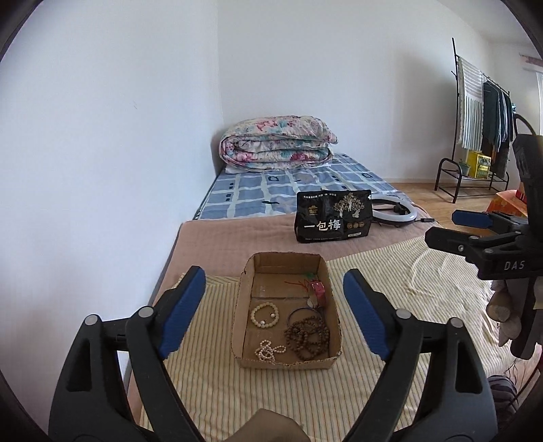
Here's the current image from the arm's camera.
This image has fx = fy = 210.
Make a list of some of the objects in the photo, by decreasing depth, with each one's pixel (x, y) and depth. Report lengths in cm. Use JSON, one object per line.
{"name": "folded floral quilt", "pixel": [289, 142], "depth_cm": 123.4}
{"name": "white ring light", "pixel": [396, 219], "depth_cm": 63.4}
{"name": "black snack bag", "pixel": [322, 215], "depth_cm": 58.8}
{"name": "brown cardboard box", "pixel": [273, 277], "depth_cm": 48.2}
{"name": "brown bead necklace", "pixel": [309, 338], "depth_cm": 33.5}

